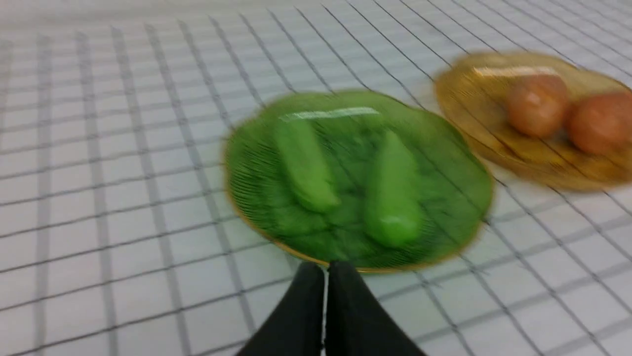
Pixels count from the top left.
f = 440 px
depth of pixel <464, 339>
In metres, please. No need to be exact.
0.34
Work out how far pixel <493, 15> is from the camera's viewpoint. In metres, please. No need to be exact.
0.78
Let me know the depth of pixel <420, 163>. In metres, please. No need to be exact.
0.46
What's farther from the viewpoint: pixel <140, 211> or pixel <245, 78>?
pixel <245, 78>
whats closer to the camera pixel <233, 151> or pixel <451, 244>
pixel <451, 244>
How distant is pixel <420, 163> from pixel <493, 15>? In metres, please. No need to be exact.
0.46
